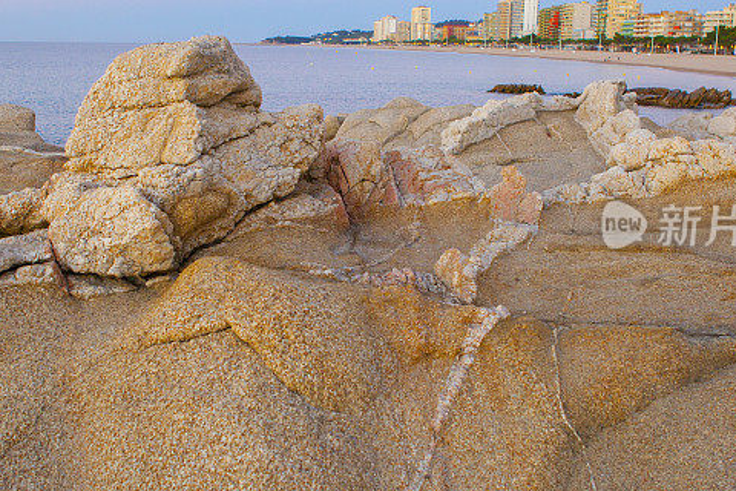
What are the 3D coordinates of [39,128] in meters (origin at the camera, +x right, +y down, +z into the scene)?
(-13.37, -4.77, 26.64)

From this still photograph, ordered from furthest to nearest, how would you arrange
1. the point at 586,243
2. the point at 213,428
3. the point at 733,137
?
the point at 733,137 > the point at 586,243 > the point at 213,428

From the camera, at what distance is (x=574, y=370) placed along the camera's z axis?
15.9ft

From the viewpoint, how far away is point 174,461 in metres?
3.91

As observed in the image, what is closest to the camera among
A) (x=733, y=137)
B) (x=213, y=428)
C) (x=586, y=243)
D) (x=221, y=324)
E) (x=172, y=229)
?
(x=213, y=428)

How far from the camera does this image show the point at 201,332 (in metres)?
4.76

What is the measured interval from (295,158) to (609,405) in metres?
4.38

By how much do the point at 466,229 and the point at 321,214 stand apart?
1.82 m

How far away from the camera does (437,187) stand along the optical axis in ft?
29.0

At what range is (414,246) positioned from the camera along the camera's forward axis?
7.65 metres

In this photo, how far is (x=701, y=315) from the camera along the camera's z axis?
5.50 metres

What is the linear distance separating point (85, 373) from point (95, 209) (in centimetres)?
198

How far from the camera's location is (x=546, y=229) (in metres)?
8.05

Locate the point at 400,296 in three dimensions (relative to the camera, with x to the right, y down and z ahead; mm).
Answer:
(246, 392, 5266)

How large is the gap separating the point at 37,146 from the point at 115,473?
862 centimetres

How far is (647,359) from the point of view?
4843mm

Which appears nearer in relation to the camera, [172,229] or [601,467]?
[601,467]

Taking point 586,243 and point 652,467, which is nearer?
point 652,467

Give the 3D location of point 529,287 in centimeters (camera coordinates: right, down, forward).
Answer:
(145, 38, 624)

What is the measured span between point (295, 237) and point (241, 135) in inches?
52.6

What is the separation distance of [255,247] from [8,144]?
20.0 feet

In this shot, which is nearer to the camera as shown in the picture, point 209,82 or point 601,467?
point 601,467

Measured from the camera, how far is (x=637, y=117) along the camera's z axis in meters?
13.7
